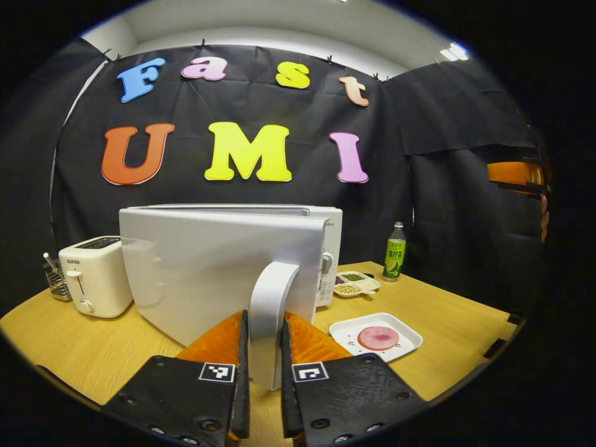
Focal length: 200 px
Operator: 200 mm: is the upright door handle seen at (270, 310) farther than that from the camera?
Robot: No.
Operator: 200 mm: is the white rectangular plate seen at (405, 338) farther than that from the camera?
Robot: Yes.
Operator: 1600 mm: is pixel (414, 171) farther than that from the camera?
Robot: No.
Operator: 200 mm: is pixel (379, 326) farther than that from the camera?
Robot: Yes.
